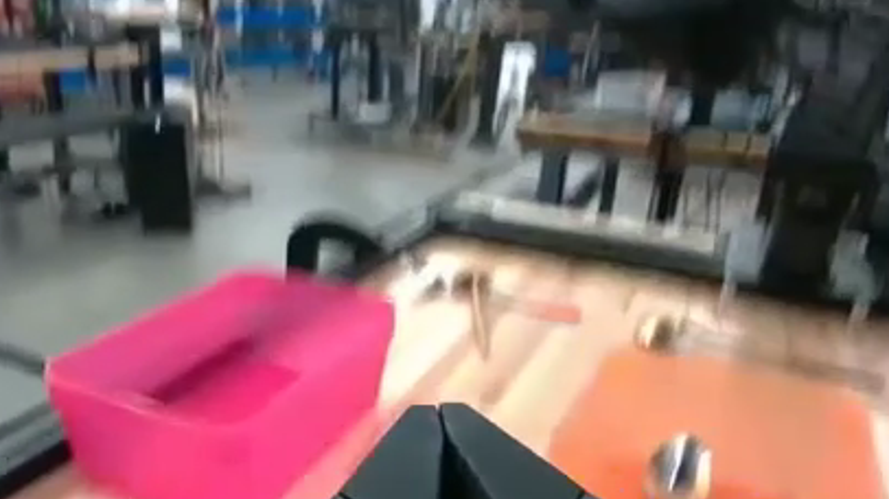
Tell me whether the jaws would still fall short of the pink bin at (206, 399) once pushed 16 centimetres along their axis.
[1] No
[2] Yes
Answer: [2]
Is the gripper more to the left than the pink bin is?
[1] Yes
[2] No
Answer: [2]
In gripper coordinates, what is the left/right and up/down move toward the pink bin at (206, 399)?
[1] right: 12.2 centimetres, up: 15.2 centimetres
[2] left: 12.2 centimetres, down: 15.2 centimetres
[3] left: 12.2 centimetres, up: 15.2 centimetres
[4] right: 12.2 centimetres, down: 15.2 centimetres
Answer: [2]
